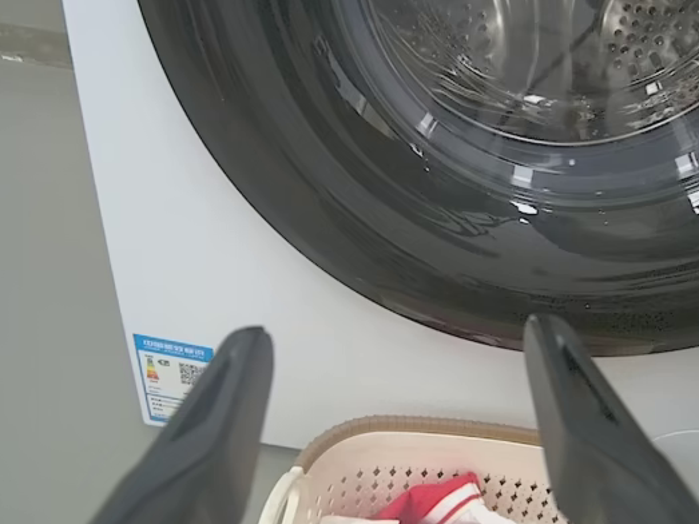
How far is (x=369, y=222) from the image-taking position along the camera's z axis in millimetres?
386

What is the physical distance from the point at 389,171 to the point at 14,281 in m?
0.524

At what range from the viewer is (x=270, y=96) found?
1.170 ft

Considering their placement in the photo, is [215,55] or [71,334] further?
[71,334]

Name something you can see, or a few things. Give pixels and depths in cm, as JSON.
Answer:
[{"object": "washing machine", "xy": [193, 292], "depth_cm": 48.0}]

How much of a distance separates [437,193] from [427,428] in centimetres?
17.6

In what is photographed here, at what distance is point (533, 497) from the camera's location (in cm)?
47.9

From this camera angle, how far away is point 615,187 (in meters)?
0.382

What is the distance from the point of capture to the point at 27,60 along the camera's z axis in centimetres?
104.6

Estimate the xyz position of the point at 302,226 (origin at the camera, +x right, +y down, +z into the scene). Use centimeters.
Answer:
(-2.7, -2.1, 39.4)

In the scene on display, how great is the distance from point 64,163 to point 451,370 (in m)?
0.631

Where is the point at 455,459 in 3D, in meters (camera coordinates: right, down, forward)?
(0.077, 0.142, 0.471)

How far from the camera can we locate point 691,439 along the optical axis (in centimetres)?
48.1

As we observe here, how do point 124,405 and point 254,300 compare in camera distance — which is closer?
point 254,300

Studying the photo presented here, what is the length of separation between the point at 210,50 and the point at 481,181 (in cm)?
17.5

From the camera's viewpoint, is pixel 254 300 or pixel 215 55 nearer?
pixel 215 55

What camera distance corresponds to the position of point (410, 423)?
46.1 cm

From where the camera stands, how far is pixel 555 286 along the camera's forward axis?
1.260 feet
